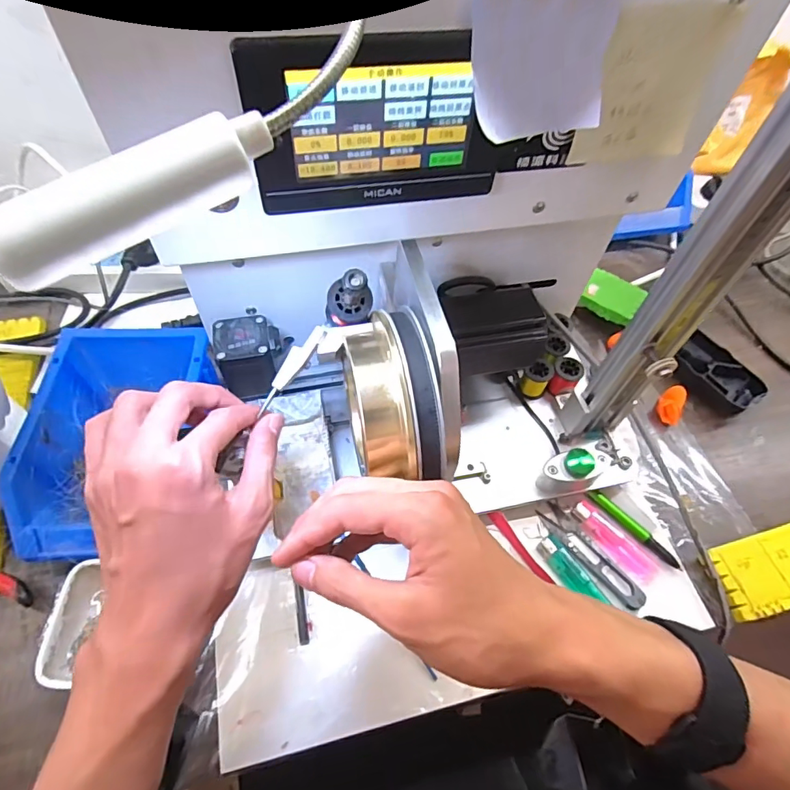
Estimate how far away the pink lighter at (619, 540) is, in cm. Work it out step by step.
Edges: (575, 505), (654, 579)
Real span: about 9.2 cm
Span in pixels = sqrt((654 - 575)^2 + (579 - 505)^2) = 108 px
Focal length: about 480 px
Distance = focal length * real span / span in pixels = 480 * 9.2 / 108 = 40.9 cm
